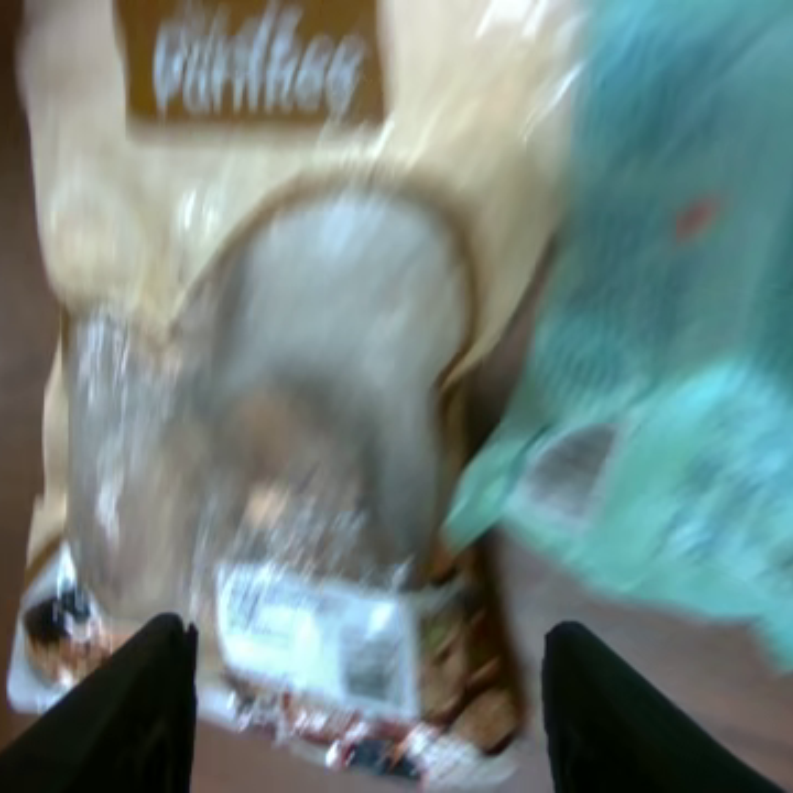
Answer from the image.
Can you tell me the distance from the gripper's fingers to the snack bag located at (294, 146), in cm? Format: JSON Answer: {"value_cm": 12.2}
